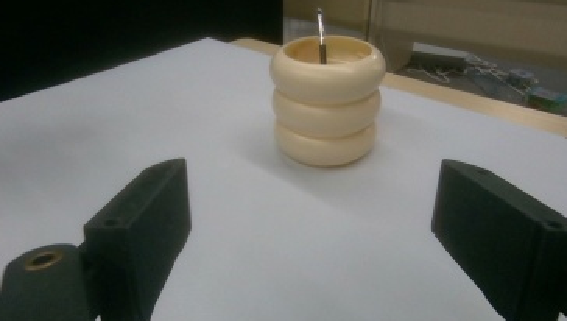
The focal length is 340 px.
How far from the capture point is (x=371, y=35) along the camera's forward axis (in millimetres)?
1704

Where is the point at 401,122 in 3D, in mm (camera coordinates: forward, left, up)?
(389, -135, 44)

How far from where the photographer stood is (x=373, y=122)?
1.030 feet

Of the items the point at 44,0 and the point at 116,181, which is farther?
the point at 44,0

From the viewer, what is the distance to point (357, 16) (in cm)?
170.4

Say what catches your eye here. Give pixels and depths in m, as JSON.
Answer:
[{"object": "holder", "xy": [327, 111], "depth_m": 0.284}]

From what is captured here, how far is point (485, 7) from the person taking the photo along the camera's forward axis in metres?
1.35

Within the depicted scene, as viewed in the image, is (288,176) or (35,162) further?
(35,162)

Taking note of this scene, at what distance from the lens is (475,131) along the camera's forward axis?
1.210ft

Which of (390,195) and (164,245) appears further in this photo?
(390,195)

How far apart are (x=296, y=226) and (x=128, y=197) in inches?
8.02

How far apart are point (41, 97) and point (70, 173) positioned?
0.718 ft

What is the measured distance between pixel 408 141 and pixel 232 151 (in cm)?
18.5

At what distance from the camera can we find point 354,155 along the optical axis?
31.2cm

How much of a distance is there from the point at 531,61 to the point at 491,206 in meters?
1.62

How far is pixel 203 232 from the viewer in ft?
0.87

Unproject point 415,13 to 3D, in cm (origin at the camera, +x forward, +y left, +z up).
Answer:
(154.0, -60.4, 67.6)

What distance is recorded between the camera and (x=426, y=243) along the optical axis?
25.0cm
